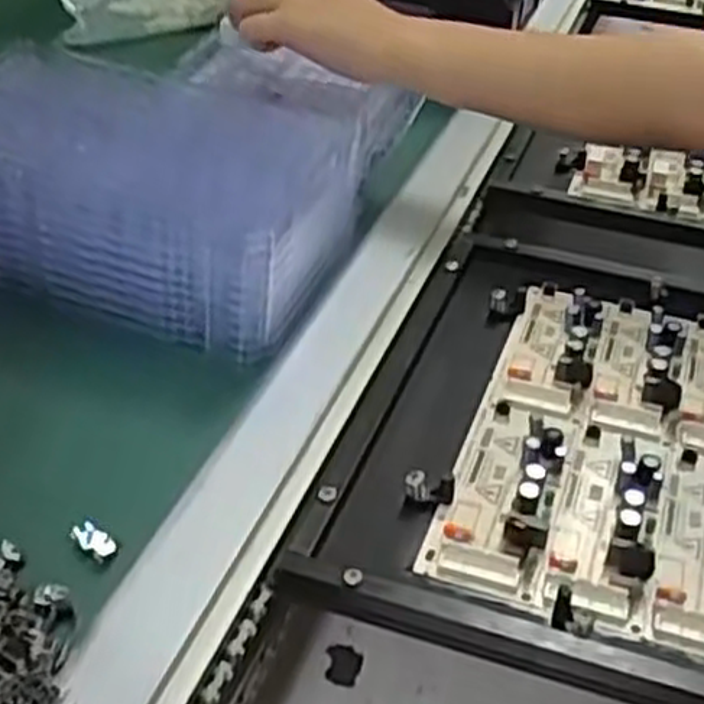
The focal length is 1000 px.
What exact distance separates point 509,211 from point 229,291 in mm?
215

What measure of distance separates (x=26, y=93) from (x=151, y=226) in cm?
13.1

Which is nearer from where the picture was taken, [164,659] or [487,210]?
[164,659]

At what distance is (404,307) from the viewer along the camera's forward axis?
0.520 meters

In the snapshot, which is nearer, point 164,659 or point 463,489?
point 164,659

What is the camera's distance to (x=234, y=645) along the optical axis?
0.372m

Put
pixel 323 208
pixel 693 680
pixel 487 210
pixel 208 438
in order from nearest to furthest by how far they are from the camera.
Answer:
pixel 693 680 → pixel 208 438 → pixel 323 208 → pixel 487 210

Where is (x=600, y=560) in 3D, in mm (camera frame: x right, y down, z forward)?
(99, 83, 398)

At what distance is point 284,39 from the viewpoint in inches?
21.90

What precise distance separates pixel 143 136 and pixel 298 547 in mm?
233

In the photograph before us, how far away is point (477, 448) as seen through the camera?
1.460 ft

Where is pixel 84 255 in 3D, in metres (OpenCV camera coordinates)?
(-0.124, -0.045, 0.472)

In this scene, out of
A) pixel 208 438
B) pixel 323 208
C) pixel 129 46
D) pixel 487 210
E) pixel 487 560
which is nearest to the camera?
pixel 487 560

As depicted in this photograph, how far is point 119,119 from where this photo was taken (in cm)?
51.7

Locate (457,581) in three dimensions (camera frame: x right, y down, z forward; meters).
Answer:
(0.041, 0.088, 0.388)

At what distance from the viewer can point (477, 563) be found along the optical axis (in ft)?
1.275

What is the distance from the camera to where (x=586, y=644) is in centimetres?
35.6

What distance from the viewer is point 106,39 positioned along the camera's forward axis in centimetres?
73.9

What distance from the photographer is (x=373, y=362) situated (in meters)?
0.487

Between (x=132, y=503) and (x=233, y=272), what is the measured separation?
112 mm

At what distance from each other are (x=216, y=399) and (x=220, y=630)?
4.76 inches

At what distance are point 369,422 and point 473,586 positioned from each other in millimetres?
97

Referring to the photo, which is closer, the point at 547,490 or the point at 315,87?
the point at 547,490
